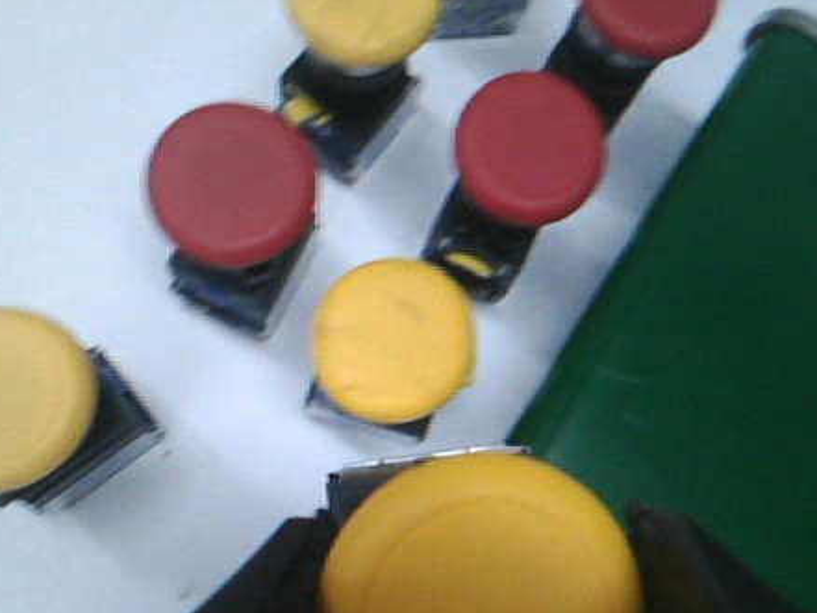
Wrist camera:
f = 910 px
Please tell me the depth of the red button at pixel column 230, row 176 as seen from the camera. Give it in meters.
Its depth is about 0.207 meters.
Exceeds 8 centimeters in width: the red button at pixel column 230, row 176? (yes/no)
no
